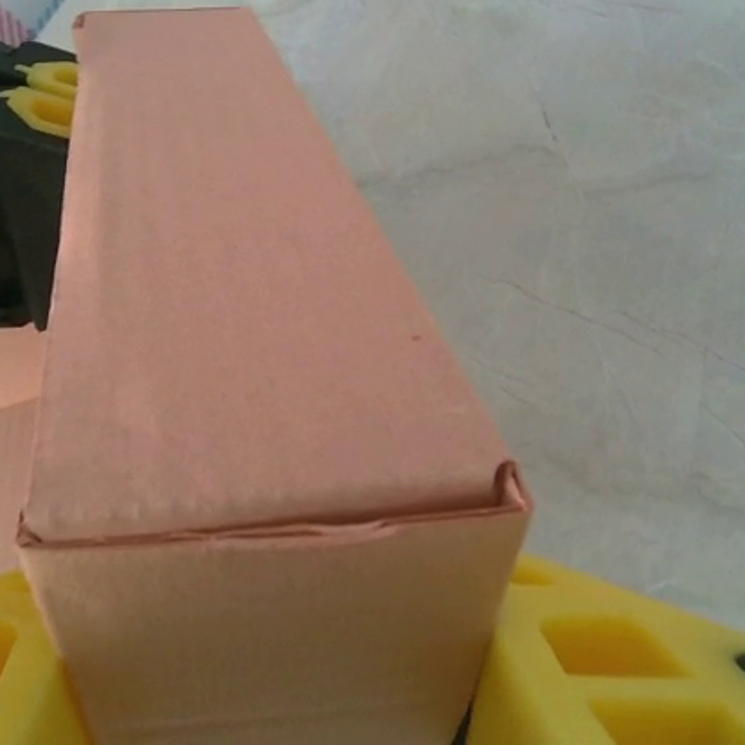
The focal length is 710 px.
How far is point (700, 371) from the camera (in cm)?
22.1
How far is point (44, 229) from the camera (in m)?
0.173
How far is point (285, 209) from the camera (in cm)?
8.7
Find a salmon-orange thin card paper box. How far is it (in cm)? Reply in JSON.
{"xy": [276, 511], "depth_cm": 5.4}
